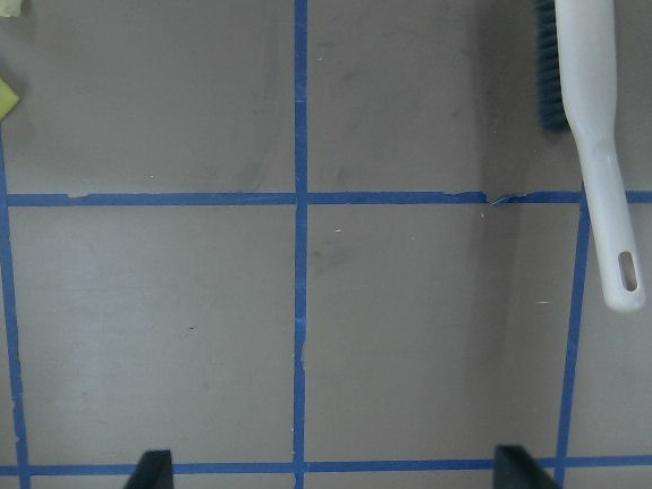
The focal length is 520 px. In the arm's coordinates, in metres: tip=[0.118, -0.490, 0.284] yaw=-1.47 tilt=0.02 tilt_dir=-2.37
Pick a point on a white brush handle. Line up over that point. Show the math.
White brush handle: at (585, 18)
Going straight down, the gripper lands at: (302, 300)
Offset right in the image ≈ 0.197 m
Offset up in the image ≈ 0.206 m
Image right, in the arm's axes = (cos(yaw), sin(yaw)) = (cos(-1.47), sin(-1.47)) = (0.101, -0.995)
Image up, in the arm's axes = (-sin(yaw), cos(yaw)) = (0.995, 0.101)
Move = offset right × image right + offset up × image up = 0.197 × (0.101, -0.995) + 0.206 × (0.995, 0.101) = (0.225, -0.175) m
Goal = tip + move = (0.118, -0.490) + (0.225, -0.175) = (0.343, -0.665) m
Length of the move = √(0.225² + (-0.175)²) = 0.285 m
Lined up before moving (within 0.02 m)? 0.285 ≥ 0.02, so no
